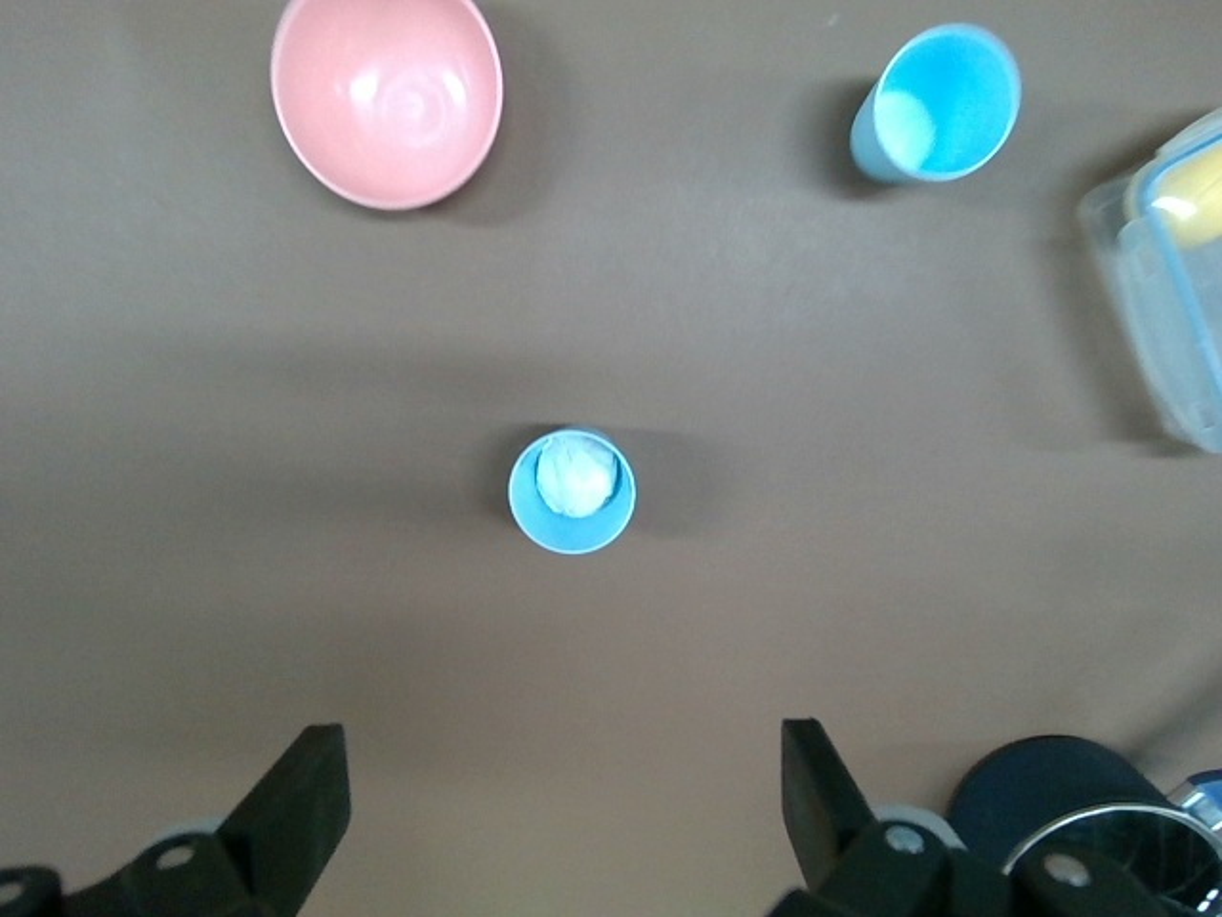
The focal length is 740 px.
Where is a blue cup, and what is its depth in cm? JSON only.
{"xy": [940, 113], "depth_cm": 45.5}
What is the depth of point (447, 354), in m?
0.507
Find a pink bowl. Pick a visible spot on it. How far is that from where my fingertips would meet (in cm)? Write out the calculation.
Where the fingertips would meet: at (567, 730), depth ~ 16.4 cm
Pink bowl: at (388, 90), depth ~ 45.9 cm
Forward = object depth - fingertip depth = 45.9 - 16.4 = 29.5 cm
Right of the fingertips ~ -13.1 cm
Down from the fingertips ~ -29.1 cm
Total distance = sqrt(forward**2 + right**2 + down**2) = sqrt(29.5**2 + (-13.1)**2 + (-29.1)**2) = 43.5 cm
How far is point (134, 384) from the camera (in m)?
0.516
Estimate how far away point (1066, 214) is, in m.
0.479
